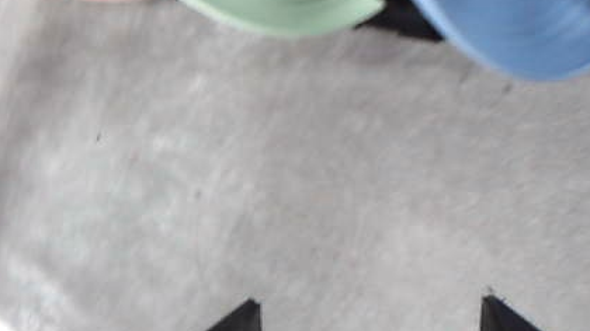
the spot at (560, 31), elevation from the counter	4.1 centimetres
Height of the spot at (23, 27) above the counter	0.0 centimetres
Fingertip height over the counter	18.5 centimetres
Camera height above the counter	29.7 centimetres
